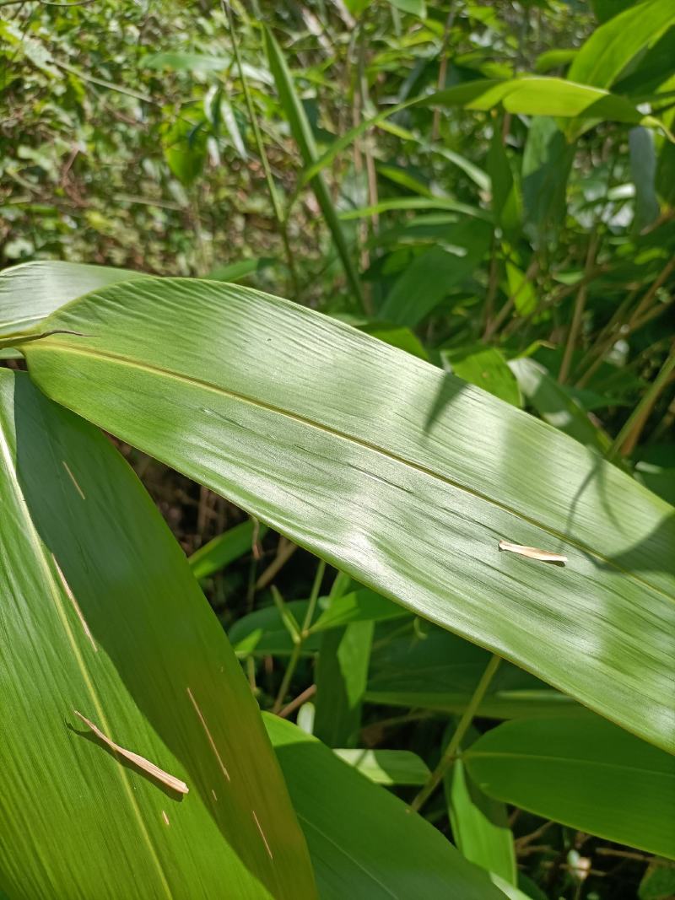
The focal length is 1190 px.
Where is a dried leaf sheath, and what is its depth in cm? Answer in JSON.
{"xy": [137, 760], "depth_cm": 26.5}
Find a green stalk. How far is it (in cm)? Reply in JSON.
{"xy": [457, 735], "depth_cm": 33.5}
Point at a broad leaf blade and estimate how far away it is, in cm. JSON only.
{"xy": [479, 824], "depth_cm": 37.5}
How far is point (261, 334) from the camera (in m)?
0.296
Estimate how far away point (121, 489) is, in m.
0.282
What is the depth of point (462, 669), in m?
0.424
